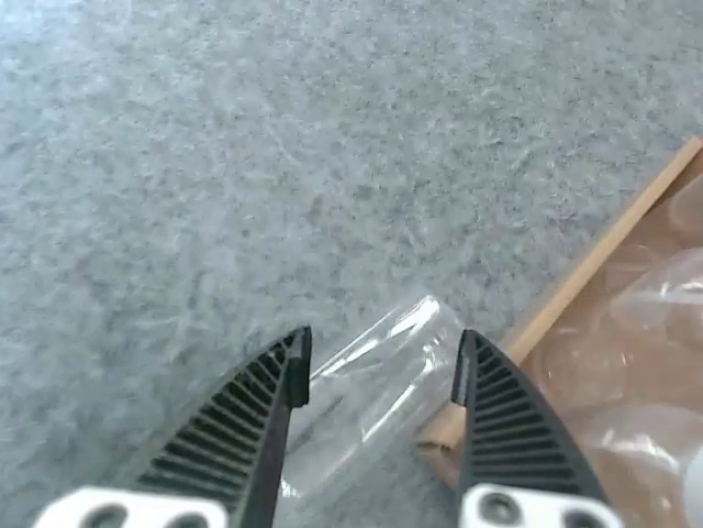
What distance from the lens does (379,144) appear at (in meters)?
0.27

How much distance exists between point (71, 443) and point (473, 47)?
0.29m

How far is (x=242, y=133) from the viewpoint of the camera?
261 millimetres

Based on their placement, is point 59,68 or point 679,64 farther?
point 679,64

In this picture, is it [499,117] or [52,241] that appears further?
[499,117]

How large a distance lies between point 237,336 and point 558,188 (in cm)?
17.8

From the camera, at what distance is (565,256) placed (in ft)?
0.79

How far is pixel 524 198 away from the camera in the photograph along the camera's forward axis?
0.25 m

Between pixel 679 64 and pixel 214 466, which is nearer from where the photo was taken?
pixel 214 466

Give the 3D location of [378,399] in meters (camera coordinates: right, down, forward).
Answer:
(0.007, 0.054, 0.200)

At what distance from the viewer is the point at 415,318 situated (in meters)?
0.22

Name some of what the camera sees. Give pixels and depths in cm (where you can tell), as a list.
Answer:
- cardboard box [582, 274]: 20.5 cm
- clear bottle [372, 384]

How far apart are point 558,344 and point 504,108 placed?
0.14 m

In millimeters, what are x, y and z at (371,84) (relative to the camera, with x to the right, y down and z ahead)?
(6, -103, 283)

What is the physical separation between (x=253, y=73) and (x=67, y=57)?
0.336 ft

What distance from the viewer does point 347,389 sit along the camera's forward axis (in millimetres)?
202

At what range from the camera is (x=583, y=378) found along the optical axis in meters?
0.21

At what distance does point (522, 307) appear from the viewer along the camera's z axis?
227mm
